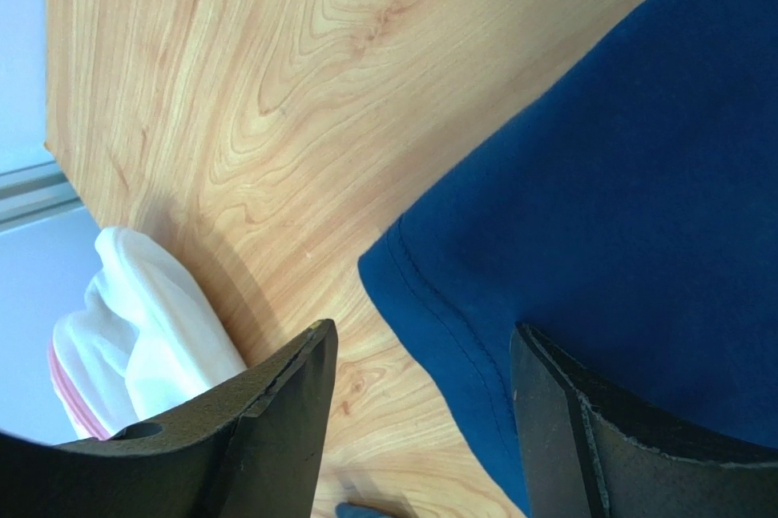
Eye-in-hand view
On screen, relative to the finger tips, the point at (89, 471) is lower.
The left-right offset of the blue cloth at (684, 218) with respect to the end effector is 55 millimetres to the right.
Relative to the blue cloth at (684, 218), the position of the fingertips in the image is lower.
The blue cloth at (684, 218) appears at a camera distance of 109 millimetres.
